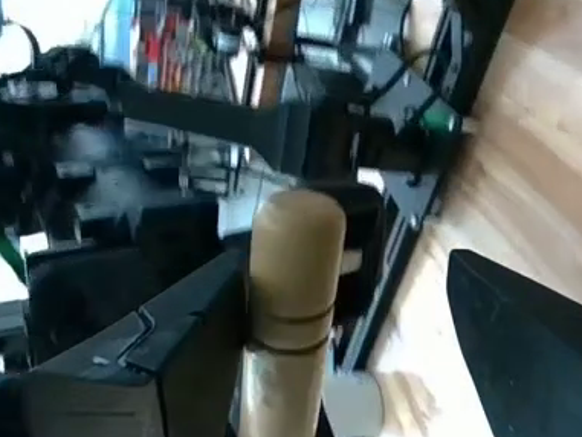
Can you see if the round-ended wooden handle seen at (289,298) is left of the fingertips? yep
